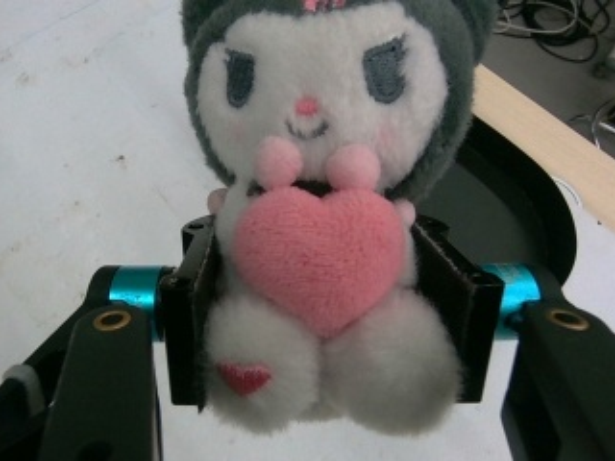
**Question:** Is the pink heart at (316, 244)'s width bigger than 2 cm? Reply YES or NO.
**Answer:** YES

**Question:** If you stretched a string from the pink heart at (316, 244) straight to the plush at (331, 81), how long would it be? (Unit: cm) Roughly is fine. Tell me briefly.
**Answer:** Around 3 cm.

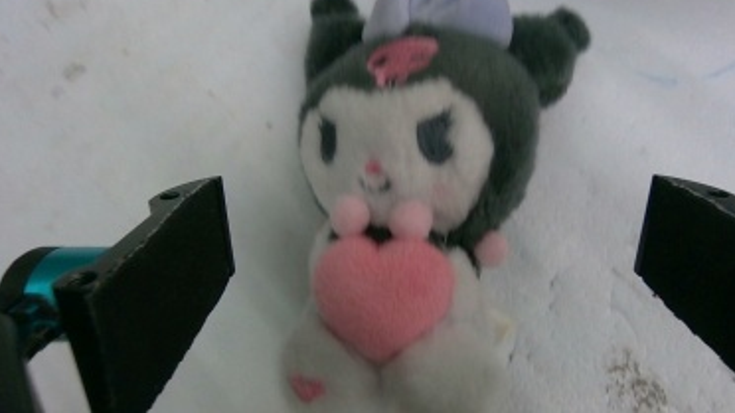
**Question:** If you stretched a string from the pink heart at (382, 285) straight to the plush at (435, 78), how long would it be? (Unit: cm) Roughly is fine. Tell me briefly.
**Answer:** Around 5 cm.

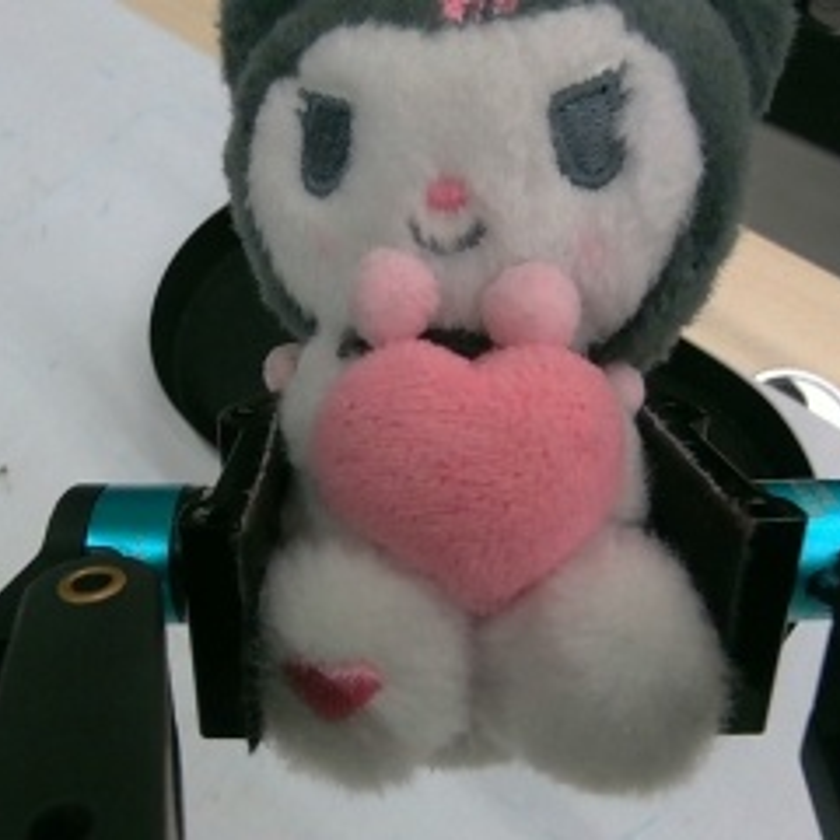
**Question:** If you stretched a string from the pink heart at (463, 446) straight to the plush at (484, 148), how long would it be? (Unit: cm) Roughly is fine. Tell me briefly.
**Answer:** Around 3 cm.

